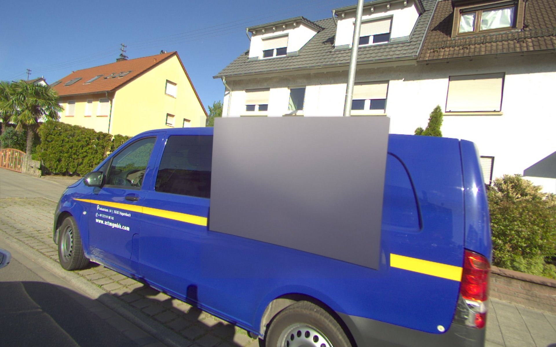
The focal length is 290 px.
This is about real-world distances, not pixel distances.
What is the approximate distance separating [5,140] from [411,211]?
26.4 metres

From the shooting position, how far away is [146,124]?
23.3 m

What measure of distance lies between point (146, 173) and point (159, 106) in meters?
23.7

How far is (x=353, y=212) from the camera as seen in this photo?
181 centimetres

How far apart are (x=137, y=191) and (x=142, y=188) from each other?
0.17 ft

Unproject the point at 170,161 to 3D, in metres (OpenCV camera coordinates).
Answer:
(-1.08, -0.19, 2.83)

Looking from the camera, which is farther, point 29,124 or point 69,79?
point 69,79

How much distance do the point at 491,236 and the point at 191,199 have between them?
2.15m

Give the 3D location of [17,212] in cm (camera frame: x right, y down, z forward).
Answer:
(-592, 69, 646)

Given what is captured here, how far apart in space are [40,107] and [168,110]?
29.3ft

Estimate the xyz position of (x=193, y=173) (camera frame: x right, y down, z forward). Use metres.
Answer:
(-0.76, -0.06, 2.52)

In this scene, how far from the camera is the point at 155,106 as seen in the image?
78.0ft

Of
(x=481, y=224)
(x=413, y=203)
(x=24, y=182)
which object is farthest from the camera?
(x=24, y=182)

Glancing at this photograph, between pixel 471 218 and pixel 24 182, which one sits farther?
pixel 24 182

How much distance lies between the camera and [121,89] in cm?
2132

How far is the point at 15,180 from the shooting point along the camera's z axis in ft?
38.8

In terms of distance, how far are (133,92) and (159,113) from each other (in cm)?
262

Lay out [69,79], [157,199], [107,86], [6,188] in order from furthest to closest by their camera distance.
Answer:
[69,79] → [107,86] → [6,188] → [157,199]

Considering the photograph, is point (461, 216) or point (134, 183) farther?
point (134, 183)

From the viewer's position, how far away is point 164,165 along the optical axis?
2.88m

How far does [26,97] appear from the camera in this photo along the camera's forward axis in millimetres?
17551

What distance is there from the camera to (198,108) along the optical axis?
2758 centimetres

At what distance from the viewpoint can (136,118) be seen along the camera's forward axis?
22.5 meters
